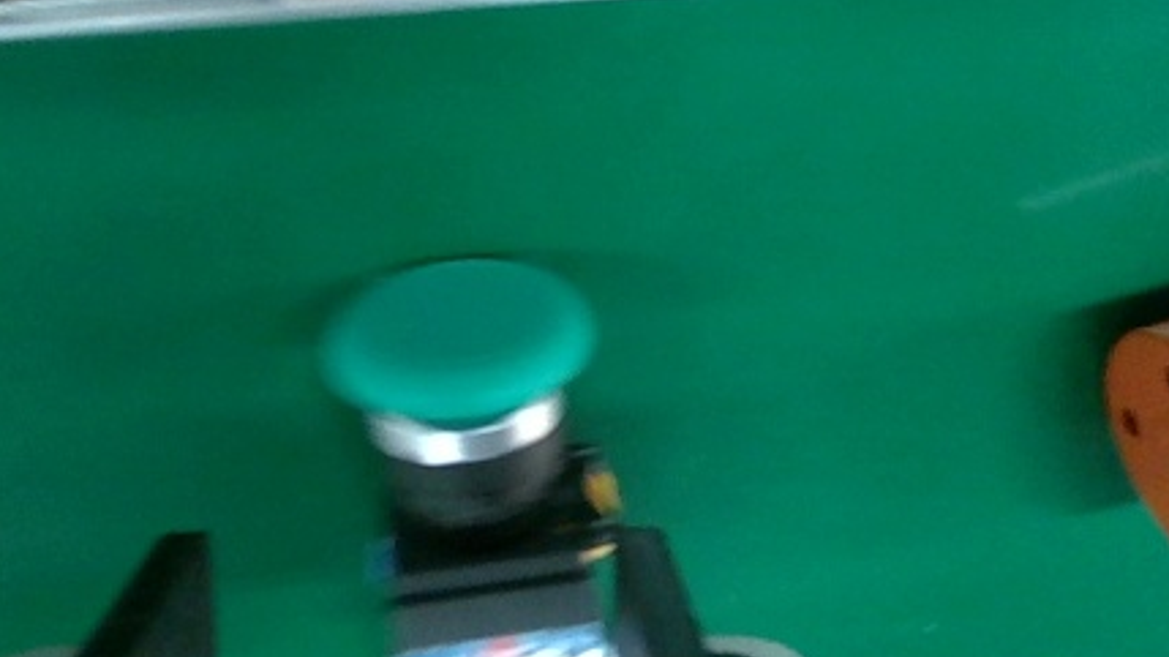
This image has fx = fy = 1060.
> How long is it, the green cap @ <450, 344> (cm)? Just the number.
4.4
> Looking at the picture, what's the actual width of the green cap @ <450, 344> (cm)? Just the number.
2.6
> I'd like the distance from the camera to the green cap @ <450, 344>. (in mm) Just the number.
170
